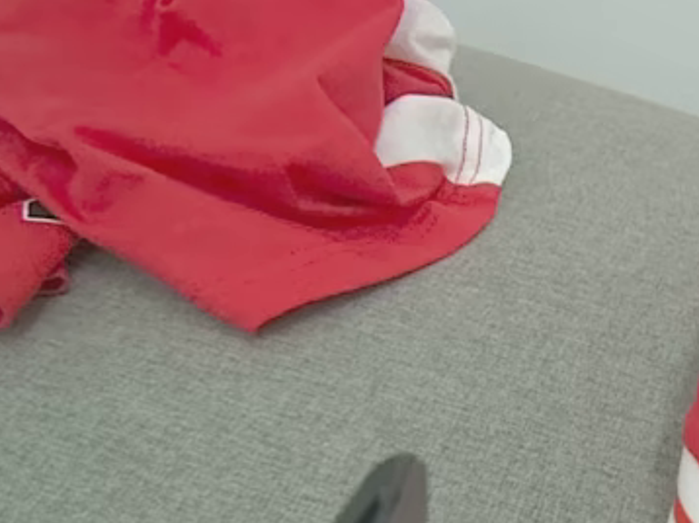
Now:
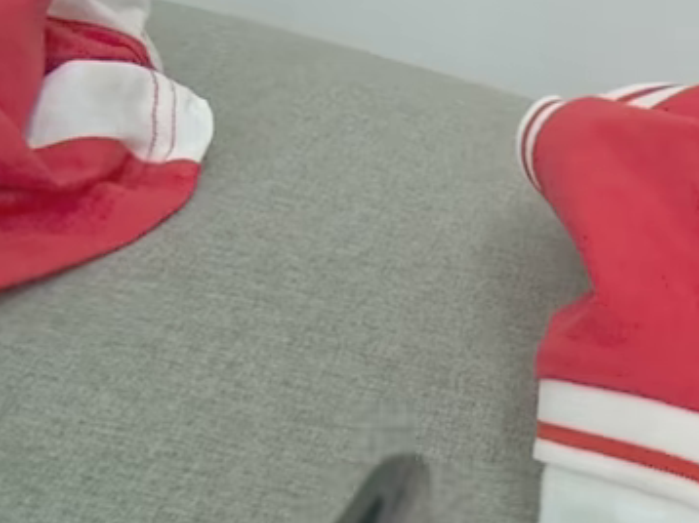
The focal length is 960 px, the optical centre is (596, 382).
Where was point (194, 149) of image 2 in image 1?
[495, 174]
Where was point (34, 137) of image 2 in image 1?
[383, 159]
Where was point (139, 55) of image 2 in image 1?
[446, 90]
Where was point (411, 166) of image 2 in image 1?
[670, 195]
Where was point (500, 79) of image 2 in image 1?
out of view
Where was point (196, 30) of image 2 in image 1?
[466, 64]
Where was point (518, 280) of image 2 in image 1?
out of view
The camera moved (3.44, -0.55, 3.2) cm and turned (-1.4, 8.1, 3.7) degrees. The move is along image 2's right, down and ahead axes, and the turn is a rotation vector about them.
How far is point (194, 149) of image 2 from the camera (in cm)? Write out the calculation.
Same point in image 1: (495, 174)
Lens distortion: small
Corrected for the turn = (495, 174) rotated by (1.4, -8.1, -3.7) degrees = (339, 155)
Disparity in x = 339 − 194 = 145 px
Pixels from centre = 339 − 596 = -257 px
Depth = (focal length × move right − pixels from centre × move ahead) ÷ disparity = (960 × 3.44 − (-257) × 3.2) ÷ 145 = (3302.4 − (-822.4)) ÷ 145 = 4124.8 ÷ 145 = 28.4 cm
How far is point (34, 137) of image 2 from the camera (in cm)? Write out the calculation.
Same point in image 1: (383, 159)
Lens distortion: small
Corrected for the turn = (383, 159) rotated by (1.4, -8.1, -3.7) degrees = (218, 143)
Disparity in x = 218 − 34 = 184 px
Pixels from centre = 218 − 596 = -378 px
Depth = (focal length × move right − pixels from centre × move ahead) ÷ disparity = (960 × 3.44 − (-378) × 3.2) ÷ 184 = (3302.4 − (-1209.6)) ÷ 184 = 4512 ÷ 184 = 24.5 cm
